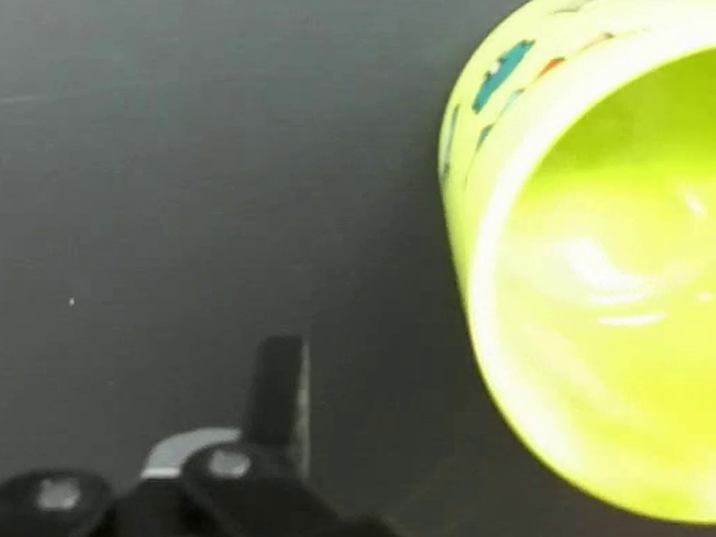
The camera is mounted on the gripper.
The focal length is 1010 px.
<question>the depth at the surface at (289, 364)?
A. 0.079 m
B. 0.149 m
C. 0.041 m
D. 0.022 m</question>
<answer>B</answer>
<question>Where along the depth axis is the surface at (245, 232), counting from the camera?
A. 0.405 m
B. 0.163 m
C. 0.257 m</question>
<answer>C</answer>
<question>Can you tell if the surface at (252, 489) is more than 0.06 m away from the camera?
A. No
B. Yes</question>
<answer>B</answer>
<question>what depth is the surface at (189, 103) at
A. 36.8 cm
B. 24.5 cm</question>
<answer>B</answer>
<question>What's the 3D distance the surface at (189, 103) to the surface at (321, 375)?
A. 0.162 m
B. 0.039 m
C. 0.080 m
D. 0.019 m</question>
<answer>C</answer>
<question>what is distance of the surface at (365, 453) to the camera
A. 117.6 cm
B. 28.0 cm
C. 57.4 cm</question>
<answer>B</answer>
